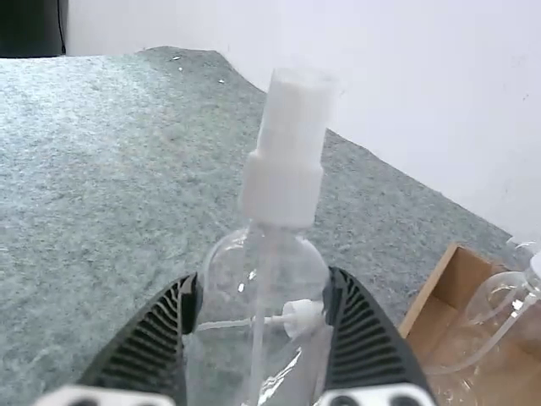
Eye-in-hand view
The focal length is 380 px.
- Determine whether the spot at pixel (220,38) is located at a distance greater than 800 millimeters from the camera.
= no
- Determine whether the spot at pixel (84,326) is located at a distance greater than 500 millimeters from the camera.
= no
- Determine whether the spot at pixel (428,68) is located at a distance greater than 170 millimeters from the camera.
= yes
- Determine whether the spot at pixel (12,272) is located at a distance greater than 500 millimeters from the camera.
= no
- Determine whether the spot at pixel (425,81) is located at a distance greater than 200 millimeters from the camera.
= yes
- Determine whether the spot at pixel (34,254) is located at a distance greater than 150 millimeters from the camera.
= yes
